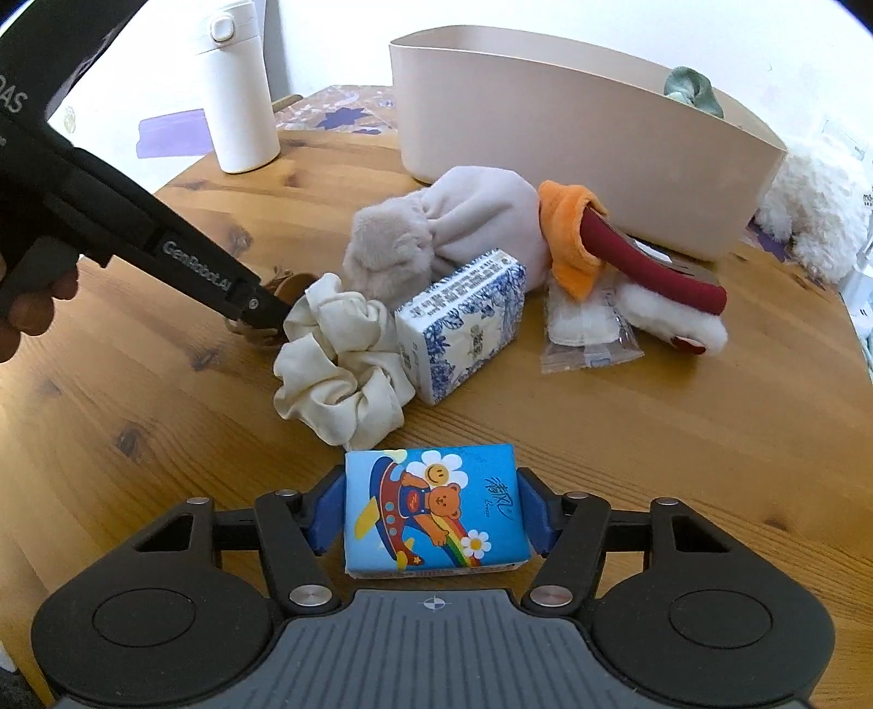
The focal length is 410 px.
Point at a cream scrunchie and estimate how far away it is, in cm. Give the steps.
Location: (341, 363)
Edges: (311, 429), (383, 306)
Apparent size = sqrt((383 - 311)^2 + (429 - 306)^2) = 143 px
Actual size ≈ 6.0 cm
Depth = focal length * actual size / apparent size = 410 * 6.0 / 143 = 17.2 cm
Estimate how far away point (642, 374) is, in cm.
19.4
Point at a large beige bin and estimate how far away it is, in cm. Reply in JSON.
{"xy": [573, 137], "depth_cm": 20.5}
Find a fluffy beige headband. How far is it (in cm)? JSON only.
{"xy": [442, 240], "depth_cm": 18.7}
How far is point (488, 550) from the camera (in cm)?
10.9
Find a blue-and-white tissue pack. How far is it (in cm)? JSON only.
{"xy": [464, 322], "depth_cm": 16.5}
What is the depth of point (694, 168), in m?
0.197
